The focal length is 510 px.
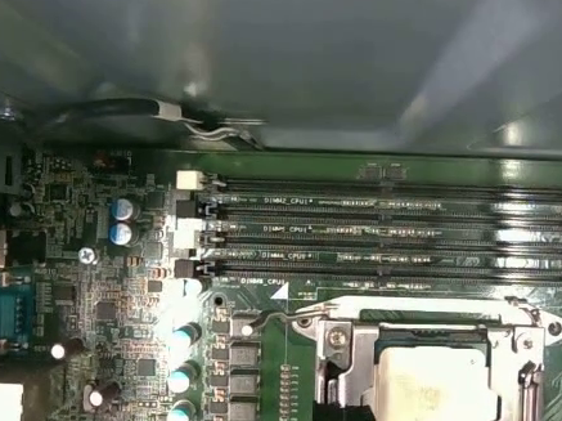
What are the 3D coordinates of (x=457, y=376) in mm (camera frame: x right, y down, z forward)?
(64, 61, 180)

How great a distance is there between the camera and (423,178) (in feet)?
0.624

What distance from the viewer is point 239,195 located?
0.193 metres

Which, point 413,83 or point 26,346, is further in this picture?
point 26,346

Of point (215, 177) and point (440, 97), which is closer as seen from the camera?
point (440, 97)

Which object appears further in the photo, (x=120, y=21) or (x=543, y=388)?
(x=543, y=388)

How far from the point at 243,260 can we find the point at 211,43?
106 millimetres

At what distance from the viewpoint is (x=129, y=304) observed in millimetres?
198

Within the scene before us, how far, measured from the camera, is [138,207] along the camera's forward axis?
19.7 cm

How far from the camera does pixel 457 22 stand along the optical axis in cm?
8.2

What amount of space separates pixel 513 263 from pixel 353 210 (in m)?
0.064

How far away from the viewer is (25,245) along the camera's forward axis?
0.189m

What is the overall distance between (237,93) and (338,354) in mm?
104

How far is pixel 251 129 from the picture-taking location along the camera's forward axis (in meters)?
0.177

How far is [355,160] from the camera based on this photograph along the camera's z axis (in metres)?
0.193

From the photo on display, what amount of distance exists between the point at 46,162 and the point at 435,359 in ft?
0.541

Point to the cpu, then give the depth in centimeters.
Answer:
[436,398], 18.0 centimeters

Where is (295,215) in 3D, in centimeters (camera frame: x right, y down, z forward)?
(0.6, 0.2, 19.3)
